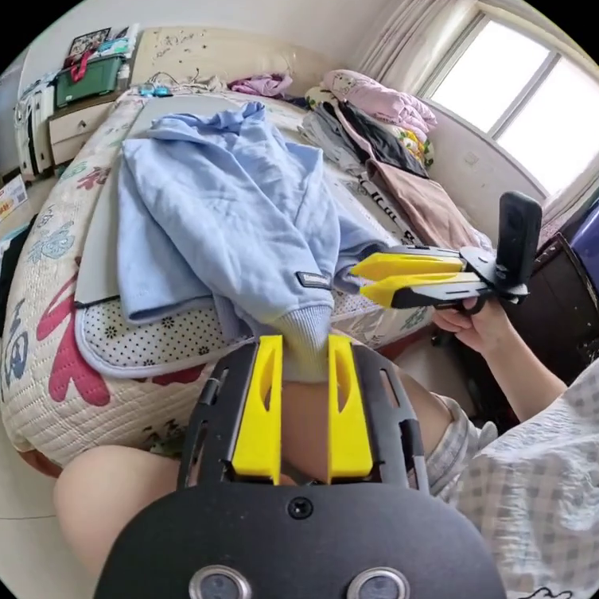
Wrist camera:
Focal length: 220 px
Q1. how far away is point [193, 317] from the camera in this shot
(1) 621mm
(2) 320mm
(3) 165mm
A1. (3) 165mm

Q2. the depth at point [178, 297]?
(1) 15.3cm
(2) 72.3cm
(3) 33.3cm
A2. (1) 15.3cm

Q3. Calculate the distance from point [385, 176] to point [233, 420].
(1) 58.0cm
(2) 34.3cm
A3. (1) 58.0cm

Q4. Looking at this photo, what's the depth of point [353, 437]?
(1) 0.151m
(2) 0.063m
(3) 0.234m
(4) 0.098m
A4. (2) 0.063m

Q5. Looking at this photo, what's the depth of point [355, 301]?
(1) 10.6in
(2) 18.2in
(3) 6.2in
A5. (1) 10.6in

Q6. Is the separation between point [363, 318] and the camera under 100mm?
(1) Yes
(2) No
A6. (2) No

